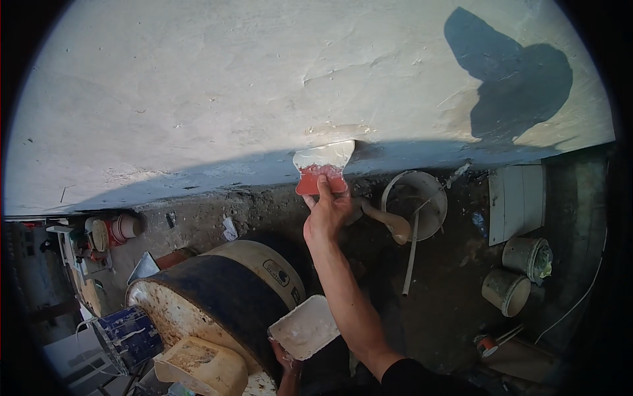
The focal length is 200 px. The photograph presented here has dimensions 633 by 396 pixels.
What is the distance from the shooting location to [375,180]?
3.879 ft

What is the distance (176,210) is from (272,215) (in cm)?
82.0

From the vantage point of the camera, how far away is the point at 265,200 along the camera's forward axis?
1.238 metres

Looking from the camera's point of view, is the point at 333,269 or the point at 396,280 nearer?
the point at 333,269

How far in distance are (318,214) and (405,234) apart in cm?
22.8

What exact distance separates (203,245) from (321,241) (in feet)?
4.295

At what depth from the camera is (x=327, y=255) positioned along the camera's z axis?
1.019 ft

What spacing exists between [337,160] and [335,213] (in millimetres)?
104

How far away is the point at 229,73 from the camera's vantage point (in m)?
0.130

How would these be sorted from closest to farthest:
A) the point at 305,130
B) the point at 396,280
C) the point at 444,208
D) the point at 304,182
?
the point at 305,130, the point at 304,182, the point at 444,208, the point at 396,280

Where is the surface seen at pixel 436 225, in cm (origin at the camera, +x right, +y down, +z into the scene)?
(57.8, 12.6, 82.5)

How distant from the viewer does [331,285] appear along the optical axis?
31.5cm

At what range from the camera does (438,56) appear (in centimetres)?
11.5

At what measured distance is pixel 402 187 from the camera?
113.5 centimetres

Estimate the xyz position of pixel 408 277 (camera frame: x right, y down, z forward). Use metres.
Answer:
(0.321, 0.267, 0.599)

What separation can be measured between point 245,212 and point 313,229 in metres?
1.028

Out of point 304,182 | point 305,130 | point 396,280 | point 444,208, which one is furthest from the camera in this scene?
point 396,280

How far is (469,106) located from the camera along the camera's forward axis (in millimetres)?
203

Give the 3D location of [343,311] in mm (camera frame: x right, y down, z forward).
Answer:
(50, 195, 310)

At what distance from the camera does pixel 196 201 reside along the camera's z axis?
120.2 centimetres

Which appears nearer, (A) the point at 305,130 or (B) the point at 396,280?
(A) the point at 305,130

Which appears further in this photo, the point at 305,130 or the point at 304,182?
the point at 304,182

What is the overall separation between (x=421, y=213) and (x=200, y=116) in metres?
1.038
